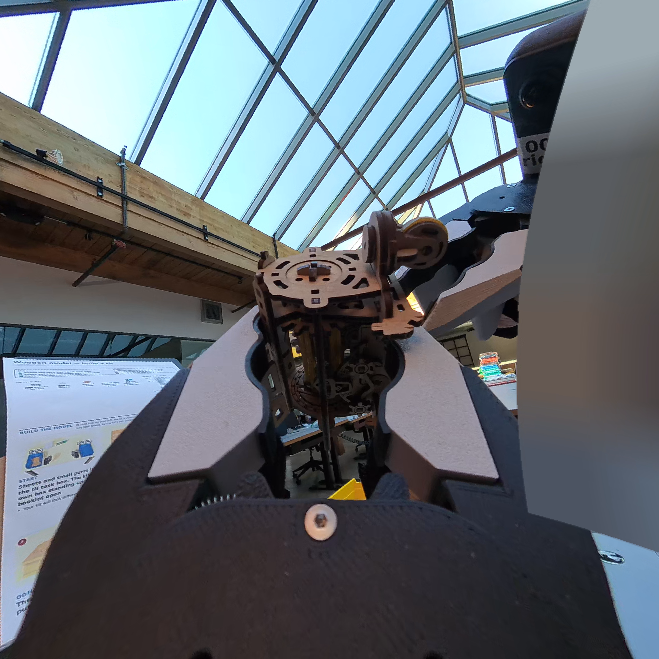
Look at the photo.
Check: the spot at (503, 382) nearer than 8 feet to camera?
No

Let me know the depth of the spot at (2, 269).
9.8 feet

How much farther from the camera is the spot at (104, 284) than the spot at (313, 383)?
11.9 feet

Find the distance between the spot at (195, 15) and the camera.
9.0 feet

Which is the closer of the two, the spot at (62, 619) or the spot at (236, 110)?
The spot at (62, 619)

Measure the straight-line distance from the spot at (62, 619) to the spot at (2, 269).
15.1 feet

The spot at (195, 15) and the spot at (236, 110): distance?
2.9 feet

